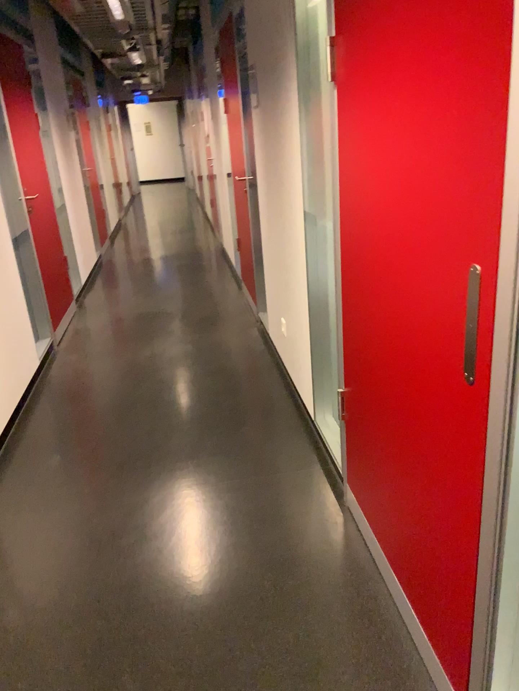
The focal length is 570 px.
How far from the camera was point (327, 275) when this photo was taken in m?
2.26

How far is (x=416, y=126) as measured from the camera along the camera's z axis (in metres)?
1.18

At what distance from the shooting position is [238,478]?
2.47 m

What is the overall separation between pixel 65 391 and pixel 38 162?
179 centimetres

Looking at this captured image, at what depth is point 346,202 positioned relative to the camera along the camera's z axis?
5.71 feet

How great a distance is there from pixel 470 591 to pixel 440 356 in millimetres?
502

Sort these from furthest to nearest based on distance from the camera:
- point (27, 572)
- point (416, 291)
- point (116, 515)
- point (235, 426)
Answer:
point (235, 426), point (116, 515), point (27, 572), point (416, 291)

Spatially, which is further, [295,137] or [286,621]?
[295,137]

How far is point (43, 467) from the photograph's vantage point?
8.81 ft

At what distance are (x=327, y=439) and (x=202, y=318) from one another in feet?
7.52

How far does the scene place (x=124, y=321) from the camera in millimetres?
4707

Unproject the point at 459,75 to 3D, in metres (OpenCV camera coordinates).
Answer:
(0.35, -0.45, 0.99)

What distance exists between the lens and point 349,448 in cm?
207

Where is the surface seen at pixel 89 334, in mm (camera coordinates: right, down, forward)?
(-1316, -25, 4465)

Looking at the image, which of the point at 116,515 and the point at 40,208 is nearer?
the point at 116,515

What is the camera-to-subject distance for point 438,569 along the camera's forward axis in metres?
1.38

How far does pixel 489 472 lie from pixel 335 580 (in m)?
1.00

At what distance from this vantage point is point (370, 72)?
1.40 meters

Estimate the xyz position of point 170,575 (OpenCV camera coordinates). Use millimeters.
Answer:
(-299, 805, 1946)

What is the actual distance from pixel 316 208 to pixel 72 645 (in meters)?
1.73

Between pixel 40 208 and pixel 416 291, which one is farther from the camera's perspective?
pixel 40 208

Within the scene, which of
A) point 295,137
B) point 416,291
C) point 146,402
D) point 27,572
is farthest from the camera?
point 146,402

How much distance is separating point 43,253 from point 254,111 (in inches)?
82.7
